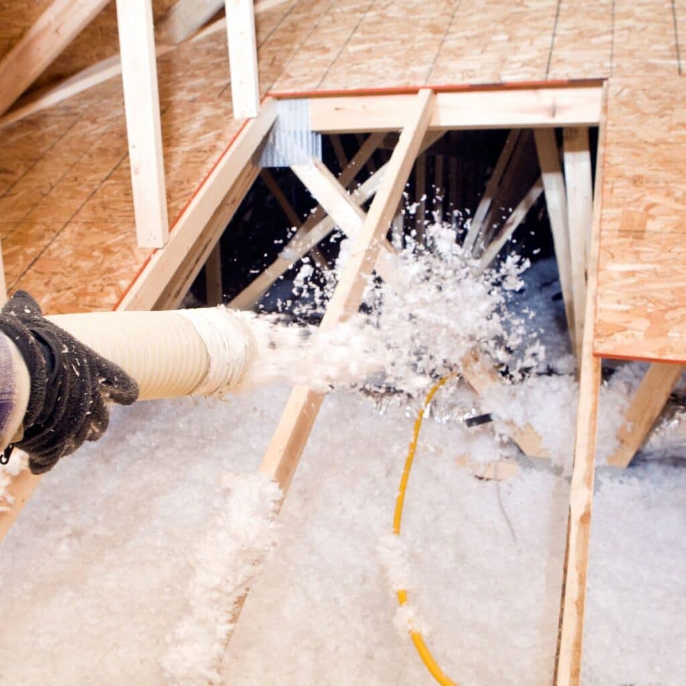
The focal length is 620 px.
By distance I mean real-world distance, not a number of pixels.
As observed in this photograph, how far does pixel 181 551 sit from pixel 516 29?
2.39 m

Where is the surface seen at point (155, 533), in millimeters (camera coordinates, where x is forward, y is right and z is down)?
(2236, -671, 683)

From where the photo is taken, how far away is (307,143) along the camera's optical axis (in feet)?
8.07

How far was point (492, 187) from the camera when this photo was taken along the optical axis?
4031 mm

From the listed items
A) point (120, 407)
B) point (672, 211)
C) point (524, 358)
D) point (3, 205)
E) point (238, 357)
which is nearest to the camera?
point (238, 357)

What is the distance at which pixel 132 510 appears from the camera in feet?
7.66

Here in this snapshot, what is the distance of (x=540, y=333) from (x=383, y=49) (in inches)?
94.9

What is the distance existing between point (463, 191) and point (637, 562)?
13.7ft

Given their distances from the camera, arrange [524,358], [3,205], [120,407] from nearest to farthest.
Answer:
1. [3,205]
2. [120,407]
3. [524,358]

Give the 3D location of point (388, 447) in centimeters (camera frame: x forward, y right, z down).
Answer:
(284, 21, 48)

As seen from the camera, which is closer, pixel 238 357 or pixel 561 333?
pixel 238 357

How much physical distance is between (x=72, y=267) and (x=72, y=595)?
104 centimetres

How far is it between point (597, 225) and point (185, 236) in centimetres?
127

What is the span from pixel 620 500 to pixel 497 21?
6.72 ft

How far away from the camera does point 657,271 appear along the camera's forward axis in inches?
62.7

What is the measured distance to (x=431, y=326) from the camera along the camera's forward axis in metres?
2.65

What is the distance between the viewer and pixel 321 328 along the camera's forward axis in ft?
4.87

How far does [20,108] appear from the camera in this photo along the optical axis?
2727 millimetres

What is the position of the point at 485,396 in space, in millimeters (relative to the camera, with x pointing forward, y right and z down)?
(2768, 632, 239)

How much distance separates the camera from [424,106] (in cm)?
217

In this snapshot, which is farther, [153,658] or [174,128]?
[174,128]

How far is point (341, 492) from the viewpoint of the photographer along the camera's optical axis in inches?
100
